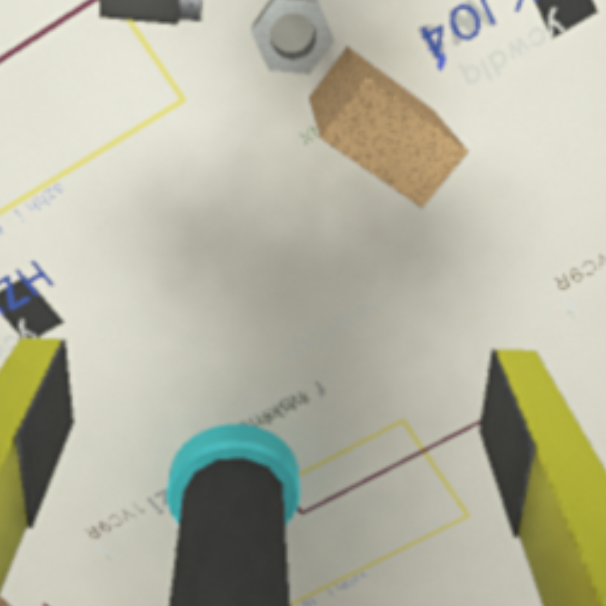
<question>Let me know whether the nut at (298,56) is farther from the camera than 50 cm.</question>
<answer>Nope</answer>
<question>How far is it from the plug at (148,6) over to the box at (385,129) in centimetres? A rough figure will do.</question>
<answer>roughly 14 cm</answer>
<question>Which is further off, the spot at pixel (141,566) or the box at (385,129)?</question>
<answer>Looks like the spot at pixel (141,566).</answer>
